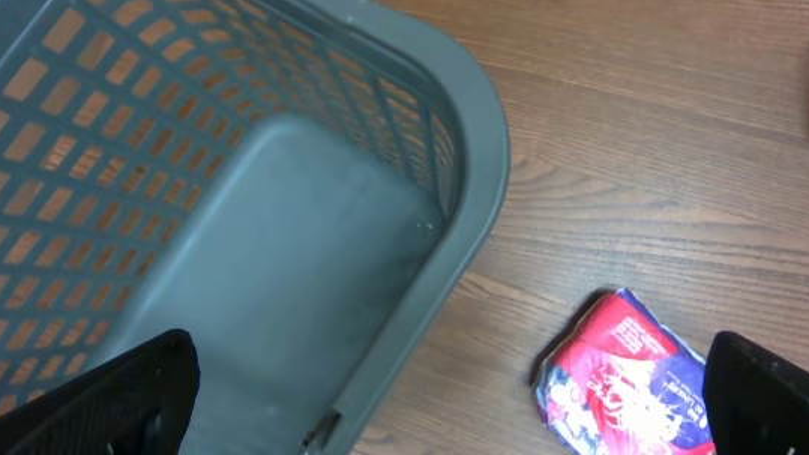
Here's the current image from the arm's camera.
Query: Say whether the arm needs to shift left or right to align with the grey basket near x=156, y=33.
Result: I'm going with left.
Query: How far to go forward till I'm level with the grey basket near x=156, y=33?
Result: 283 millimetres along the approach axis.
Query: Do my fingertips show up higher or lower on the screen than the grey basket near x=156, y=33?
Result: The fingertips are lower in the photo.
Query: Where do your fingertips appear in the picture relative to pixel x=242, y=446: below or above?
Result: The fingertips appear above pixel x=242, y=446 in the picture.
